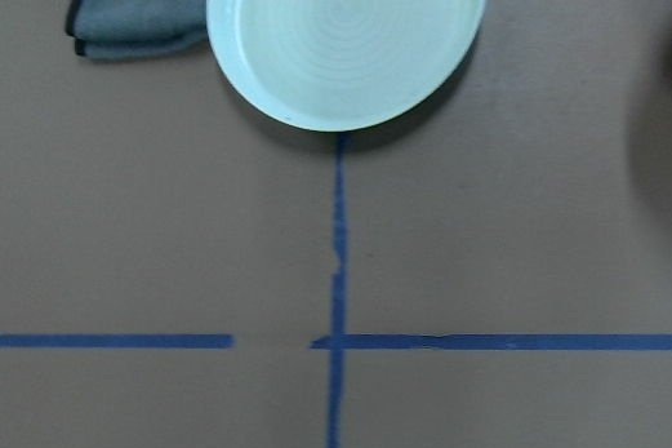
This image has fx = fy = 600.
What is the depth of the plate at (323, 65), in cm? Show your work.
Physical size ≈ 16.1 cm
Edges: (219, 65), (457, 65)
Size in pixels = 457 - 219 = 238 px
Distance from the camera = focal length × physical size / size in pixels = 600 × 16.1 / 238 = 40.6 cm
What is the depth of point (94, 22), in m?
0.432
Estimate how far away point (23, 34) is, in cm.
44.8
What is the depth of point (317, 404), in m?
0.396
